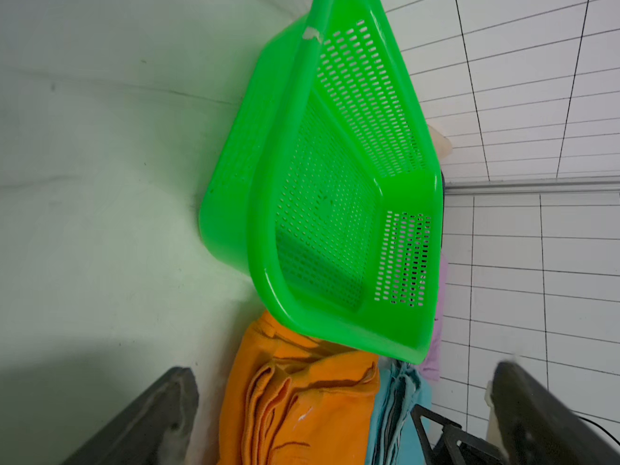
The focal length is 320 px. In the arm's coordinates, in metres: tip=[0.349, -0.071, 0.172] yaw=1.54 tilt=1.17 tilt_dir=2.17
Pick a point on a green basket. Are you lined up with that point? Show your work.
Green basket: pixel (321, 211)
Going straight down, the gripper lands at: (325, 373)
Offset right in the picture ≈ 0.249 m
Offset up in the picture ≈ 0.063 m
Picture right, in the arm's axes = (cos(yaw), sin(yaw)) = (cos(1.54), sin(1.54)) = (0.031, 1.000)
Picture up, in the arm's axes = (-sin(yaw), cos(yaw)) = (-1.000, 0.031)
Move = offset right · picture right + offset up · picture up = 0.249 · (0.031, 1.000) + 0.063 · (-1.000, 0.031) = (-0.055, 0.251) m
New position = tip + move = (0.349, -0.071) + (-0.055, 0.251) = (0.294, 0.180) m
Length of the move = √((-0.055)² + 0.251²) = 0.257 m
Lined up (within 0.02 m)? 0.257 ≥ 0.02, so no
